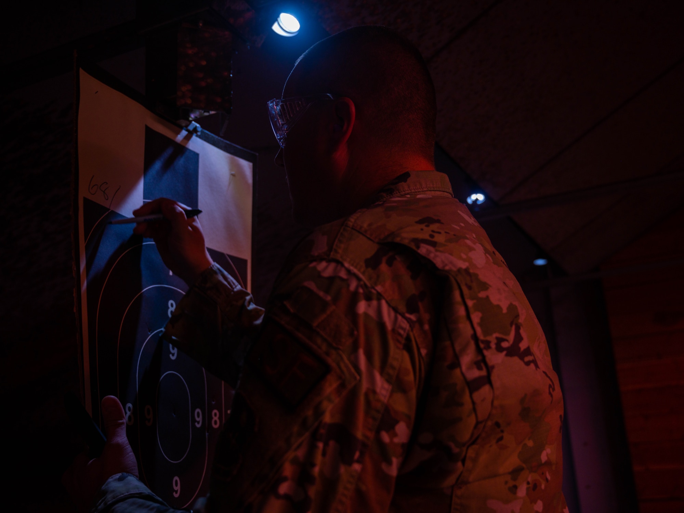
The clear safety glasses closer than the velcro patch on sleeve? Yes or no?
no
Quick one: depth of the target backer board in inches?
36.7
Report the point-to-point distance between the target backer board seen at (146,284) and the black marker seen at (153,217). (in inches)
4.0
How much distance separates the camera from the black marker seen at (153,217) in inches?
36.1
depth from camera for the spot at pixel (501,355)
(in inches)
24.8
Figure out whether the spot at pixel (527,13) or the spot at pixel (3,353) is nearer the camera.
spot at pixel (3,353)
